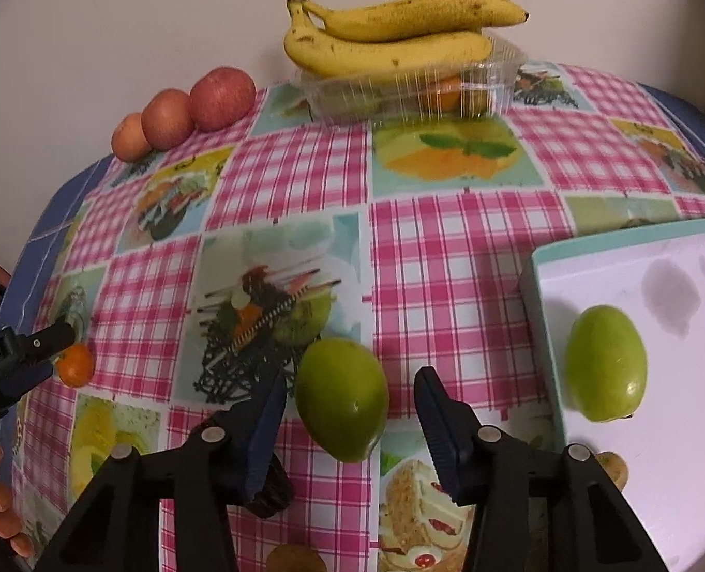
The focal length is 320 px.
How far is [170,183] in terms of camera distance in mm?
269

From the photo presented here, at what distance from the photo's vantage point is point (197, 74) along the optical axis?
1.056 feet

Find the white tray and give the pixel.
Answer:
[544, 311]

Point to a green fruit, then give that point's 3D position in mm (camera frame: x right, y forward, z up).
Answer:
[342, 400], at (-4, 113, -43)

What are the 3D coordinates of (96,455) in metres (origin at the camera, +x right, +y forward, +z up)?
(-0.186, 0.149, -0.123)

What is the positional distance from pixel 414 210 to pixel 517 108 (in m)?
0.17

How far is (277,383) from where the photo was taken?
100 millimetres

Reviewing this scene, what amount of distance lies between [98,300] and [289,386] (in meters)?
0.21

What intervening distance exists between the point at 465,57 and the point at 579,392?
23.2 cm

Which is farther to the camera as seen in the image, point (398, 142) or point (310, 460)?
point (398, 142)

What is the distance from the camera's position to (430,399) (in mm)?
94

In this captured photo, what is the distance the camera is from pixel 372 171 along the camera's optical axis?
204mm

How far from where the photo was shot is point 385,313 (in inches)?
6.33

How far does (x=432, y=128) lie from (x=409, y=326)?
0.16 m

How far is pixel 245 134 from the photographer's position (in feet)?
0.94

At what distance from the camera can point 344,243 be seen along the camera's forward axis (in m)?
0.18

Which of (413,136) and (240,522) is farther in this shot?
(413,136)

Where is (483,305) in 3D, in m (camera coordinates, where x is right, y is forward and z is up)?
(0.066, 0.150, -0.010)

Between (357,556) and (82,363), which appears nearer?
(357,556)
